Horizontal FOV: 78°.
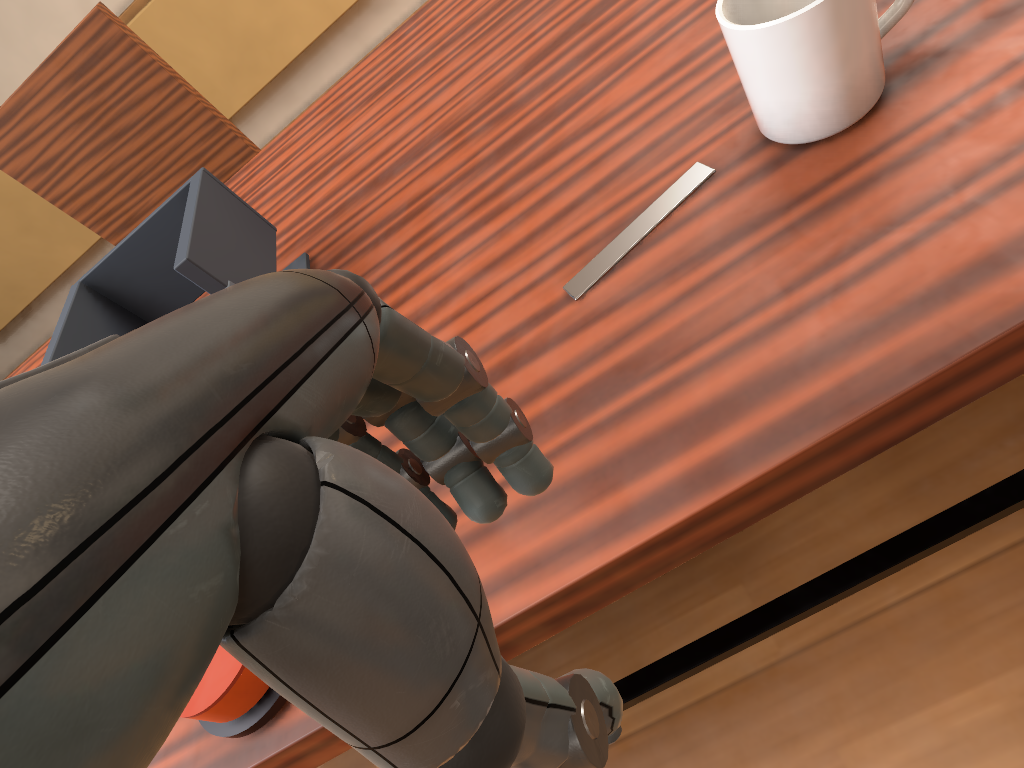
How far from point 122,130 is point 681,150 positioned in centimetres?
166.1

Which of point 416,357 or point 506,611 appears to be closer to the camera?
point 416,357

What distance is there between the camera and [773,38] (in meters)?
0.370

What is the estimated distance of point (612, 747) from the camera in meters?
1.035

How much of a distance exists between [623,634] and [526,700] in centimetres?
108.6

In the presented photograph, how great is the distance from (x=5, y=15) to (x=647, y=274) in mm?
4033

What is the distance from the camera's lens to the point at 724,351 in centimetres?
38.4

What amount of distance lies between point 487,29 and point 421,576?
2.929 ft

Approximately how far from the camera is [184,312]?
0.100 m

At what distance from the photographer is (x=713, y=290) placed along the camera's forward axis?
0.412 m

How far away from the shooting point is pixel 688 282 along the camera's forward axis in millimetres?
427

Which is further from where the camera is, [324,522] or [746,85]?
[746,85]

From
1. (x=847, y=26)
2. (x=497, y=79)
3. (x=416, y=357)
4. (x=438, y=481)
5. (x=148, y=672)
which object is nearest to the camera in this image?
(x=148, y=672)

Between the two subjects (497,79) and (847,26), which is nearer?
(847,26)

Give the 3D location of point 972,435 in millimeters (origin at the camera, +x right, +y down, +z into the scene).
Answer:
(715, 80, 978)

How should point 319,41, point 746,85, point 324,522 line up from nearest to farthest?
1. point 324,522
2. point 746,85
3. point 319,41

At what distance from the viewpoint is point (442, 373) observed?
0.578 feet

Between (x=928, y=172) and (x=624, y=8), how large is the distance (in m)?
0.418

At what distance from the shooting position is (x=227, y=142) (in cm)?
170.4

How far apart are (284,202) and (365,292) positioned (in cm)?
86.5

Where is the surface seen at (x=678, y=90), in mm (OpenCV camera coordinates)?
(143, -252, 540)

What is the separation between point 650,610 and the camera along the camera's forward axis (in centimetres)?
111.4

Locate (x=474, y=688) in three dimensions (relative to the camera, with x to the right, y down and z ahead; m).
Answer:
(-0.006, 0.049, 0.101)
